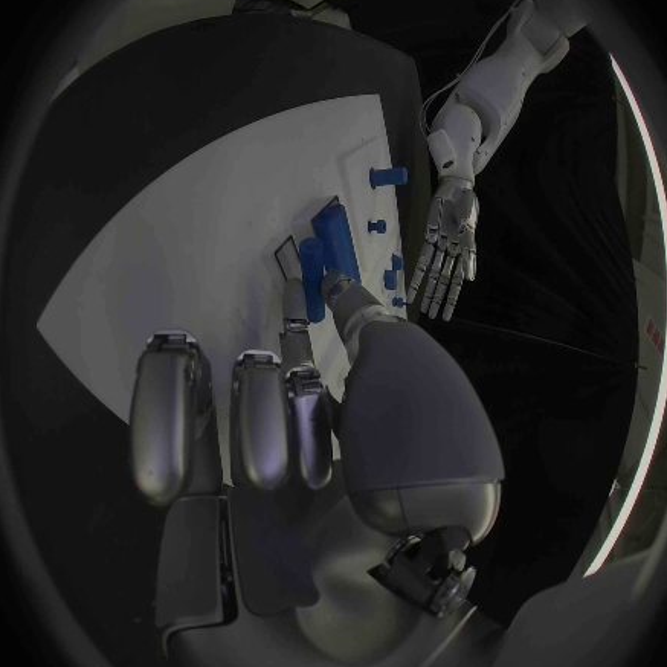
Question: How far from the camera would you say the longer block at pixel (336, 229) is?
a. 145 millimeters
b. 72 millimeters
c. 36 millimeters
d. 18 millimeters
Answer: a.

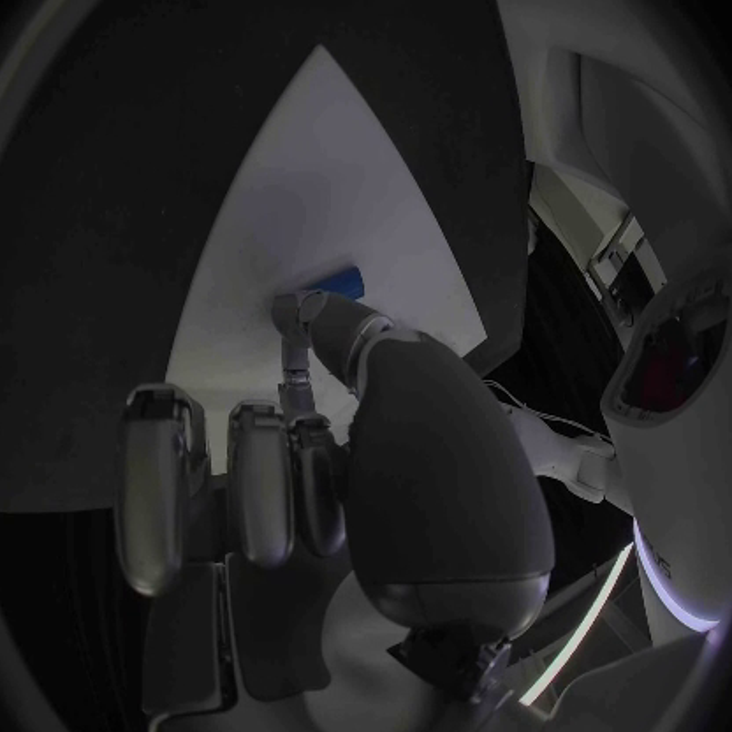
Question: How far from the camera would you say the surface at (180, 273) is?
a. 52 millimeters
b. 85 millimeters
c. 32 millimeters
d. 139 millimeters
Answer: b.

